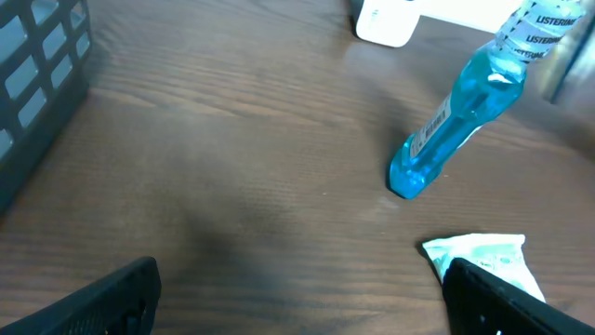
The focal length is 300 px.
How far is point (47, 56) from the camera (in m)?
0.178
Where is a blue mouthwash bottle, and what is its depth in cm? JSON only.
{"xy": [456, 117], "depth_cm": 21.3}
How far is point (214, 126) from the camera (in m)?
0.268
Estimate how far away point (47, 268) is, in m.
0.171
